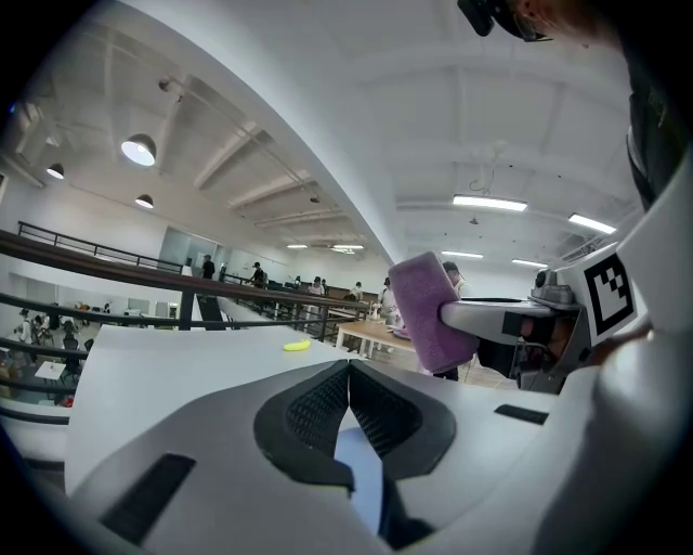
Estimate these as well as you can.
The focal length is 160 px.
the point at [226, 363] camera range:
45 centimeters
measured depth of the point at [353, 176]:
185 centimeters
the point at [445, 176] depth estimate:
258 centimeters
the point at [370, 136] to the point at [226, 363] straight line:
312 centimeters
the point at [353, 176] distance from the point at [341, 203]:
39 centimeters
